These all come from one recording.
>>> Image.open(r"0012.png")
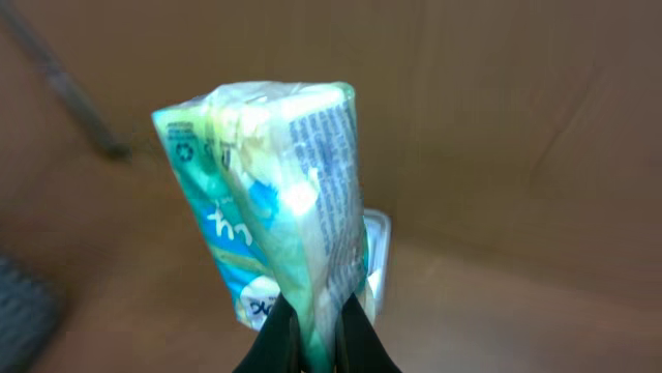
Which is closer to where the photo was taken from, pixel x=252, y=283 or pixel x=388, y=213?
pixel x=252, y=283
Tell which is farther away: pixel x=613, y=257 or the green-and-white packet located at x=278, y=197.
pixel x=613, y=257
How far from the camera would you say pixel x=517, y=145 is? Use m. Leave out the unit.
0.347
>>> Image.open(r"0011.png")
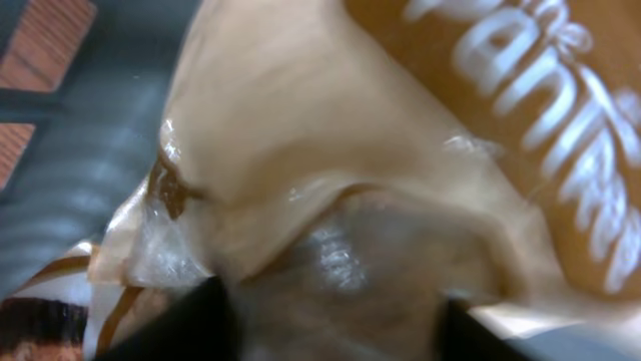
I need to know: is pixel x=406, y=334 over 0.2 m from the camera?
No
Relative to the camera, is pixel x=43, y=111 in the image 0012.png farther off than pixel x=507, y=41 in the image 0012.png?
Yes
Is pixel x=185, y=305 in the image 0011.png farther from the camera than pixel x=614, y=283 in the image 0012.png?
No
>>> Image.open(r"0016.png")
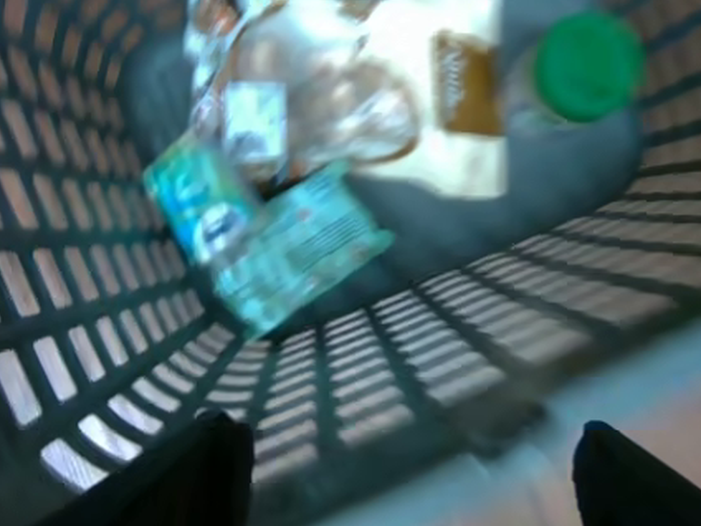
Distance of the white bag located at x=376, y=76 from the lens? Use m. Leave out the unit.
0.364
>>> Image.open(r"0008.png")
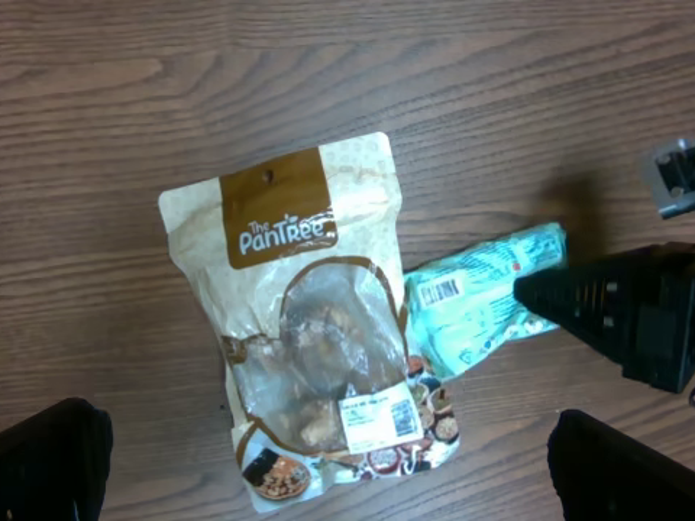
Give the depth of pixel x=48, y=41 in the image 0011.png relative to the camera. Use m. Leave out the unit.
0.070
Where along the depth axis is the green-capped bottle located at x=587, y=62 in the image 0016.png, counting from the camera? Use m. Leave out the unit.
0.317
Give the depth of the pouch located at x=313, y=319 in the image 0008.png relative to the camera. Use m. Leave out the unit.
0.299
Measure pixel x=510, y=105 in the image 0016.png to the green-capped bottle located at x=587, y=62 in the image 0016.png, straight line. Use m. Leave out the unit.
0.068
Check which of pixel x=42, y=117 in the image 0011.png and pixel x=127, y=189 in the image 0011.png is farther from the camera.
pixel x=127, y=189 in the image 0011.png
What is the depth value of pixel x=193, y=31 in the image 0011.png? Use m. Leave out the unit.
0.085
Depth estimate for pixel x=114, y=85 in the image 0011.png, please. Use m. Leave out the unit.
0.088
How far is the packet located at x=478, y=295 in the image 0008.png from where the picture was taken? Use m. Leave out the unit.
0.323
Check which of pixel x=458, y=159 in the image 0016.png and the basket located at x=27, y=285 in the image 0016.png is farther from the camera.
pixel x=458, y=159 in the image 0016.png
